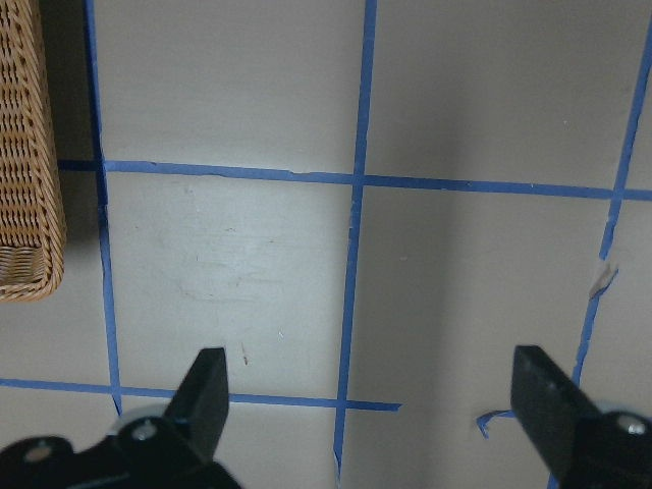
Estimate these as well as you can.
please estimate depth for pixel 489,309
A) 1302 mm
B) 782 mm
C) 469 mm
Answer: C
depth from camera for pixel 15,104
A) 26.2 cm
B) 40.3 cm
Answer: B
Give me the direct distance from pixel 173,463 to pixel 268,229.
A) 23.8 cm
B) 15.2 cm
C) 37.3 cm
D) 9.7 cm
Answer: C
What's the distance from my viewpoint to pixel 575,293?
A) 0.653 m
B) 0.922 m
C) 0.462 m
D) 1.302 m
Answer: C
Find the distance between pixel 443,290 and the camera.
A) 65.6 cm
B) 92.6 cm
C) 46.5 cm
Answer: C
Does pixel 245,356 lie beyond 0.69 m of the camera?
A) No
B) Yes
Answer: A
